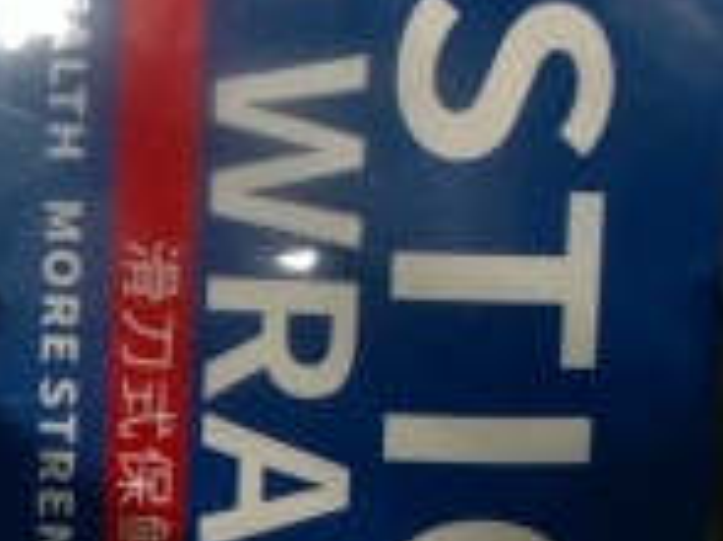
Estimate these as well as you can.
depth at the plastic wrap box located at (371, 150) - 6 centimeters
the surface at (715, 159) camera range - 7 centimeters
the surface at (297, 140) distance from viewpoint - 6 centimeters
